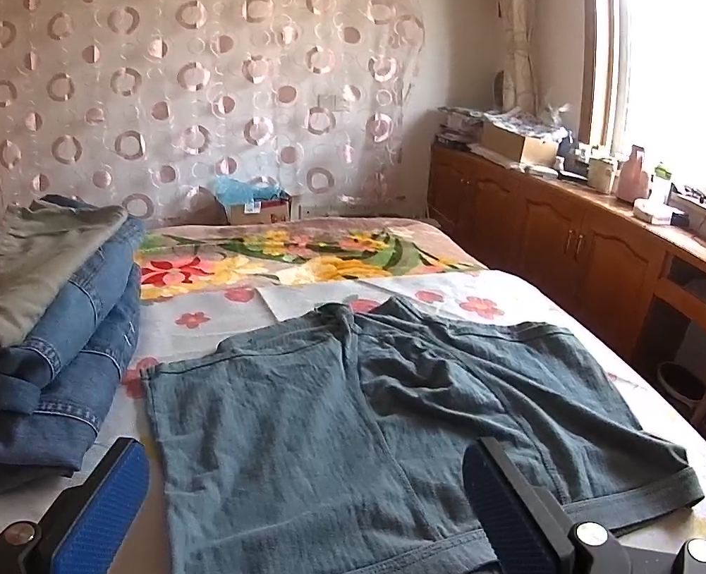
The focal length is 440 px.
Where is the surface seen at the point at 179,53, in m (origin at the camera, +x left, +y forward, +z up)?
(0.796, 1.804, 1.165)

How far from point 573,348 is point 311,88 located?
206.7 centimetres

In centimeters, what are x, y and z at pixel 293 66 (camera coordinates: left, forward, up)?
(27.2, 204.1, 113.6)

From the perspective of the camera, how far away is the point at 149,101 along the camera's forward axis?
1.853m

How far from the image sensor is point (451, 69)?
232.0 cm

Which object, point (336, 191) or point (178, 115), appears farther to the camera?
point (336, 191)

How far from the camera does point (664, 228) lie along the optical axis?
1298 millimetres

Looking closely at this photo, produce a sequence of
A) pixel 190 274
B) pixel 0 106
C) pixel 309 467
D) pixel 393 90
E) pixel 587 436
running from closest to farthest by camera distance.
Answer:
1. pixel 309 467
2. pixel 587 436
3. pixel 190 274
4. pixel 0 106
5. pixel 393 90

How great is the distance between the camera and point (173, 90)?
1877 millimetres

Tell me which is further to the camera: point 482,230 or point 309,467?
point 482,230

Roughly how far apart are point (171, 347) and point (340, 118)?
209.2 centimetres

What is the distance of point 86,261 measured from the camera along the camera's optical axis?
1.043 feet

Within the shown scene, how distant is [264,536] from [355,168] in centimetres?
232.2

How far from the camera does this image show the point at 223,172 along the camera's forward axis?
2154 millimetres

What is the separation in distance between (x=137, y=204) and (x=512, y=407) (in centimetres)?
216.2

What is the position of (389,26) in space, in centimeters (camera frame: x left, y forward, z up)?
(-23.4, 209.2, 142.3)

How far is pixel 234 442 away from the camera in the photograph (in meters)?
0.288

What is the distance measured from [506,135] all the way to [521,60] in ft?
1.728

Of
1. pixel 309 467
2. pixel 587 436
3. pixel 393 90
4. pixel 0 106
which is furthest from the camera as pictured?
pixel 393 90

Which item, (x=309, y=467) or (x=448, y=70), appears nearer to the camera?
(x=309, y=467)

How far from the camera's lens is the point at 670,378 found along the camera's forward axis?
54.49 inches

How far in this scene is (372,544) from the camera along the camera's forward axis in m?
0.222

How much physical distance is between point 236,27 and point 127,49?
1.769 ft
